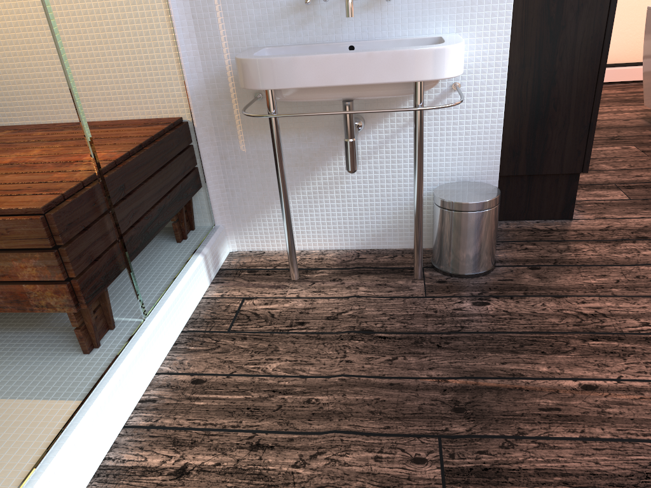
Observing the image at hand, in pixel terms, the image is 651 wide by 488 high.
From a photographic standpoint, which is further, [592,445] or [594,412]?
[594,412]

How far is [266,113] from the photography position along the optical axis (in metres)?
1.95

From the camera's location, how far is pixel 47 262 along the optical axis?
3.71ft

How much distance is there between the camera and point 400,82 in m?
1.52

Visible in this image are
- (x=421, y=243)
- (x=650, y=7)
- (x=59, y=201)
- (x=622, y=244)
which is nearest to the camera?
(x=59, y=201)

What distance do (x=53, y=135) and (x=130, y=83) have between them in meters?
0.41

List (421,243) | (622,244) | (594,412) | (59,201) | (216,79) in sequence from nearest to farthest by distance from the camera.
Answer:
(59,201)
(594,412)
(421,243)
(216,79)
(622,244)

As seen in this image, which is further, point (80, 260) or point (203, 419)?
point (203, 419)

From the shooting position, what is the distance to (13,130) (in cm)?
104

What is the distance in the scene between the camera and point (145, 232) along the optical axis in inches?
61.7

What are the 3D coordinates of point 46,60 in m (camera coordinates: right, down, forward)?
(-0.57, -0.42, 1.15)

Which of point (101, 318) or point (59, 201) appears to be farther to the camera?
point (101, 318)

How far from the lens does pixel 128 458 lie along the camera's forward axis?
4.24ft

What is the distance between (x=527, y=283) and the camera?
1.86m

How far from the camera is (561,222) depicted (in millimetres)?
2269

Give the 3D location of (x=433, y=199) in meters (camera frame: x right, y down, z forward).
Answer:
(0.36, -0.22, 1.88)

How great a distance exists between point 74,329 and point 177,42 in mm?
1066

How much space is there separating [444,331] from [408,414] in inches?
14.5

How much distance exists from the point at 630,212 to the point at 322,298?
1380 mm

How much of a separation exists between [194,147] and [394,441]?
1222 mm

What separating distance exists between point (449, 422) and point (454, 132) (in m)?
1.02

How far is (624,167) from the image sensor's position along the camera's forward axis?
2821mm

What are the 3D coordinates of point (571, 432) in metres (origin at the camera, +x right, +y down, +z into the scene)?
(0.55, 0.37, 1.26)
